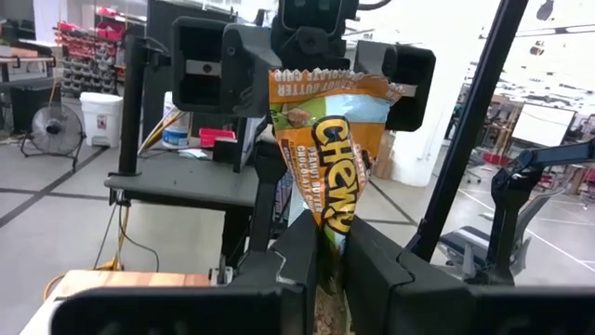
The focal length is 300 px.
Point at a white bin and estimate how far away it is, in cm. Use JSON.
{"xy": [99, 105], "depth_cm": 339.5}
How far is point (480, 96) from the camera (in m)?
0.520
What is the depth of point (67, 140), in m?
3.119
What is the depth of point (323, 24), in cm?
22.7
